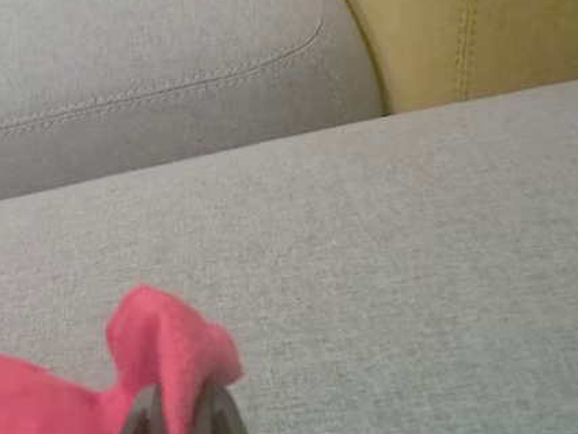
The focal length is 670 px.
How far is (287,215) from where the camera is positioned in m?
0.26

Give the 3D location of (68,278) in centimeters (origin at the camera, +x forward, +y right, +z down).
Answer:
(24.7, -8.3, 2.2)

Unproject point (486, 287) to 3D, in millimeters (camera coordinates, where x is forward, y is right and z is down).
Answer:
(220, 60, 23)

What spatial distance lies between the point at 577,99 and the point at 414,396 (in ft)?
0.61

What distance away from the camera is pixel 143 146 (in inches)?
18.33

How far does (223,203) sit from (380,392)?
11.9 cm

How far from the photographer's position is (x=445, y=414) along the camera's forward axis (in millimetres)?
181

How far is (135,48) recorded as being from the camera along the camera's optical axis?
48.1cm

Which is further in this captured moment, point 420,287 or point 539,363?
point 420,287

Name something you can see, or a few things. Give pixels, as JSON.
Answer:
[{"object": "garment", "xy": [173, 329]}]

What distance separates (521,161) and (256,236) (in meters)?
0.10

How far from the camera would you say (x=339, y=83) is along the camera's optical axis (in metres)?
0.50

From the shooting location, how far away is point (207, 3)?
1.683 ft

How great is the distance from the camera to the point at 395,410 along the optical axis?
183 mm

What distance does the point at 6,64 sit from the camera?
482 mm

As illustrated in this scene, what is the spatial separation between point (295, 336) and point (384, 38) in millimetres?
342

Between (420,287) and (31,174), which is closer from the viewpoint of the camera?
(420,287)
